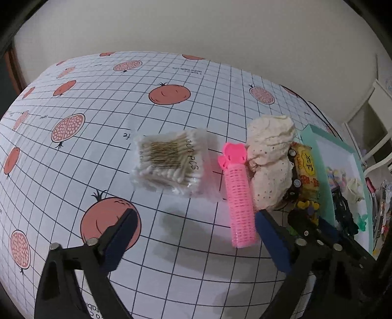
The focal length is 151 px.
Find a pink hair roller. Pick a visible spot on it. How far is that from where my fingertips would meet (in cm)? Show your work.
Where the fingertips would meet: pixel (195, 208), depth ≈ 13.1 cm
Pink hair roller: pixel (239, 194), depth ≈ 13.5 cm
Ahead = object depth - fingertip depth = 13.5 - 13.1 = 0.4 cm
Right of the fingertips ≈ 4.1 cm
Down from the fingertips ≈ -1.2 cm
Distance = √(ahead² + right² + down²) = √(0.4² + 4.1² + (-1.2)²) = 4.3 cm
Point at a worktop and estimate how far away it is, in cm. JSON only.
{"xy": [172, 103], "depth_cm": 21.4}
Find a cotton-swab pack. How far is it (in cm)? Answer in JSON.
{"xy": [169, 162], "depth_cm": 13.3}
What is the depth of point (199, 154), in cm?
15.1
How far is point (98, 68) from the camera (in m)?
0.261
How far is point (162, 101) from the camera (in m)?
0.214
